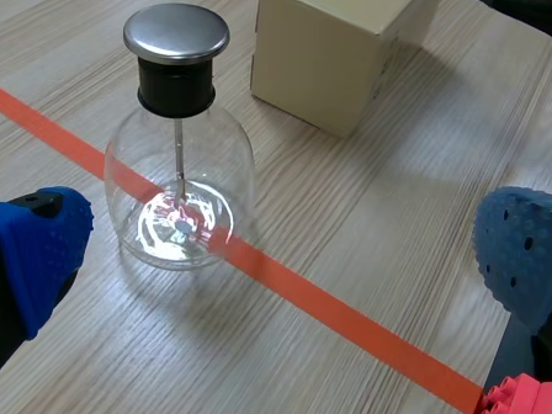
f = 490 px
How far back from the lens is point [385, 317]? 313 mm
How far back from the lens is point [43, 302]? 95 mm
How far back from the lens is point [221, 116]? 271 mm
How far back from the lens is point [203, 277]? 315 mm
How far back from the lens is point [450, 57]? 496 mm
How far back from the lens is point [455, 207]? 373 mm
